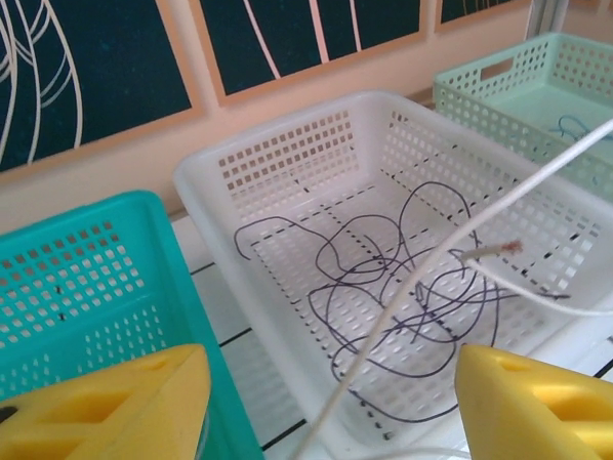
The white basket seen at column 340, row 160 stays where it is. Does the teal basket seen at column 98, row 293 need to move up or down in the image to get there? Answer: up
Taking the teal basket seen at column 98, row 293 as the fixed target, in which direction, right or left, must the white basket seen at column 340, row 160 travel within the frame? Answer: left
